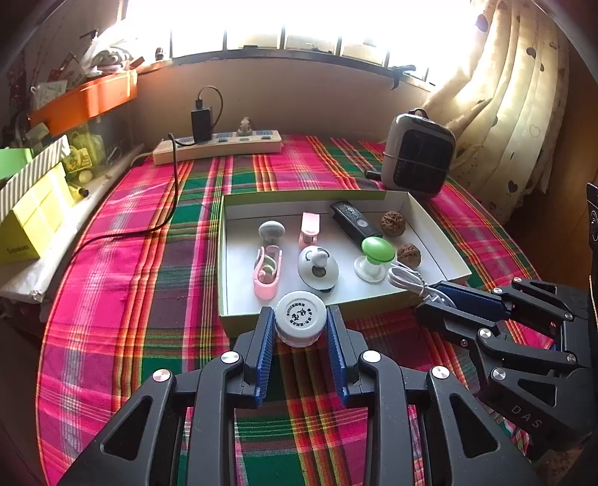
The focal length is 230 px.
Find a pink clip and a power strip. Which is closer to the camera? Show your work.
Pink clip: at (266, 268), depth ~ 19.6 cm
Power strip: at (262, 140), depth ~ 38.8 cm
Depths: 19.6 < 38.8
Closer to the camera: pink clip
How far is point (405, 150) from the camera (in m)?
0.29
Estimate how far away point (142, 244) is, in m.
0.22
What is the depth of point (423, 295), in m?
0.13
